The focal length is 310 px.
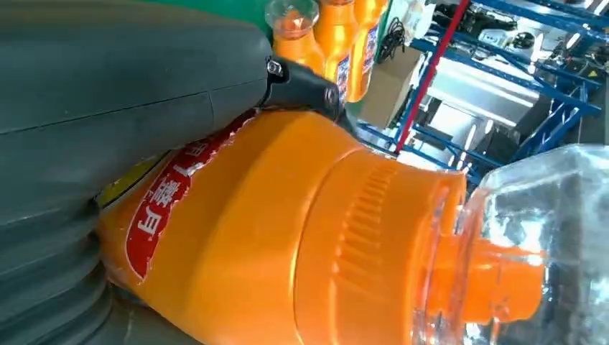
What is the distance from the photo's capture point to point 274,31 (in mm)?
334

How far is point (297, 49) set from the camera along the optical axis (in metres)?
0.348

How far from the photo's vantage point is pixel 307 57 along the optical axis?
36.2 cm
